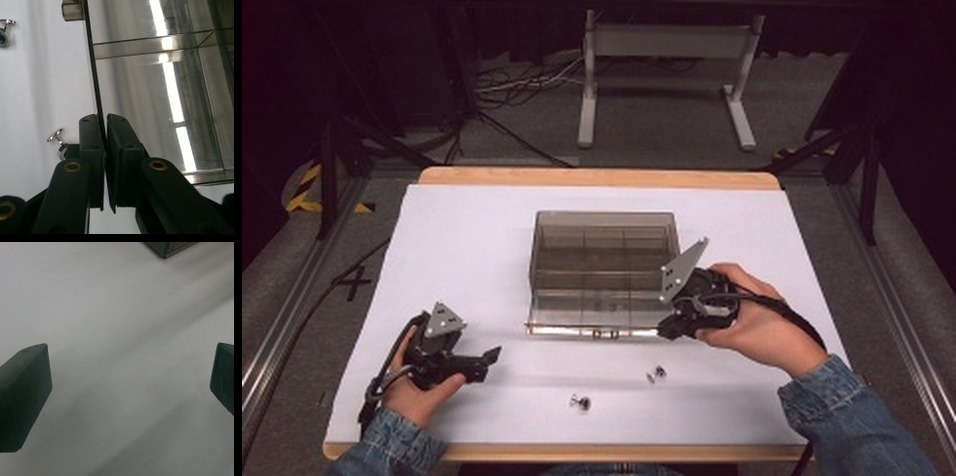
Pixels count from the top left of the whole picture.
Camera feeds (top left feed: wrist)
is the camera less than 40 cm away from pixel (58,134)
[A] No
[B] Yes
B

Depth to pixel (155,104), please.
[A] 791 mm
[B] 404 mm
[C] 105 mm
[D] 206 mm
D

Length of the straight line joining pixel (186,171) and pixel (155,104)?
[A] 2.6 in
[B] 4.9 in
A

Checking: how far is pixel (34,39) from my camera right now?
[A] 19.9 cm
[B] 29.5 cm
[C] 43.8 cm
A

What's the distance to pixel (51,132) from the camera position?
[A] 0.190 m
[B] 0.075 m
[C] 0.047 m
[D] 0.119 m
A

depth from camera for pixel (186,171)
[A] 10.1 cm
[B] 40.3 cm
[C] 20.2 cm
C

